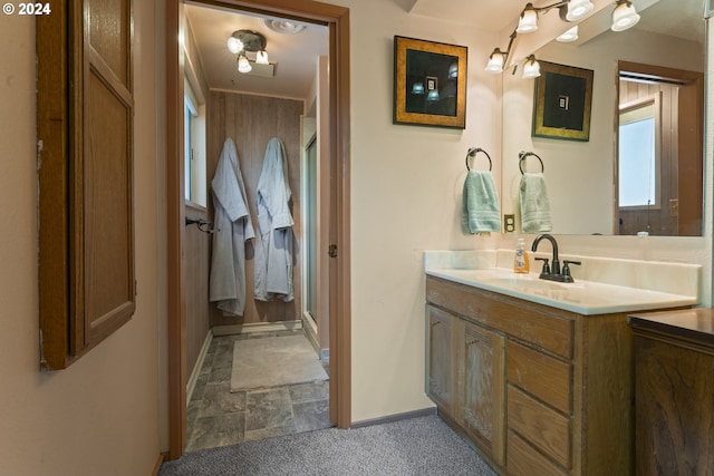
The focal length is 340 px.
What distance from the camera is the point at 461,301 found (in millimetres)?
1629

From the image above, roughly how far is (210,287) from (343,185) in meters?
1.99

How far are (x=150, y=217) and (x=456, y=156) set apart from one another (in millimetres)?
1615

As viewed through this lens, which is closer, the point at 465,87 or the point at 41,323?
the point at 41,323

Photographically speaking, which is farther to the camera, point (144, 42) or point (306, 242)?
point (306, 242)

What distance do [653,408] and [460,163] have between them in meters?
1.42

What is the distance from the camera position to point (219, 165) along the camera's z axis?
317 cm

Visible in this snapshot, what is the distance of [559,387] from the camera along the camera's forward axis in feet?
3.60

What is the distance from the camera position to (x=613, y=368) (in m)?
1.05

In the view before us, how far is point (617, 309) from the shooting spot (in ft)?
3.41

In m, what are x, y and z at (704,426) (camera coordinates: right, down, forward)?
(0.85, 0.46, 0.82)

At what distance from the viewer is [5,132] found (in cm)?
56

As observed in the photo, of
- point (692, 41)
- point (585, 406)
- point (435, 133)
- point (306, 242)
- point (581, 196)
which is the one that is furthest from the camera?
point (306, 242)

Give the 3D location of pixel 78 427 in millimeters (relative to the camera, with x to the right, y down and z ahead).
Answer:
(-658, 448, 795)

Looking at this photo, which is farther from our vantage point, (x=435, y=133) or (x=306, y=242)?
(x=306, y=242)

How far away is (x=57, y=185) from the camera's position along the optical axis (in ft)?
2.13

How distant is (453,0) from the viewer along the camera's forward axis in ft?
5.78

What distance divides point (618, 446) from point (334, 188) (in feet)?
5.05

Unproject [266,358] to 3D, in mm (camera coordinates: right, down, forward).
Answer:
(-748, 991, 2766)

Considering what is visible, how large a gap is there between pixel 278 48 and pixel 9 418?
2644 mm

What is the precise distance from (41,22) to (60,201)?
333 millimetres

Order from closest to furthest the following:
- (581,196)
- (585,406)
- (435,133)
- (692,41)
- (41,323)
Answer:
(41,323)
(585,406)
(692,41)
(581,196)
(435,133)

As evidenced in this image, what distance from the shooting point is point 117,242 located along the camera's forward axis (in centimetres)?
94
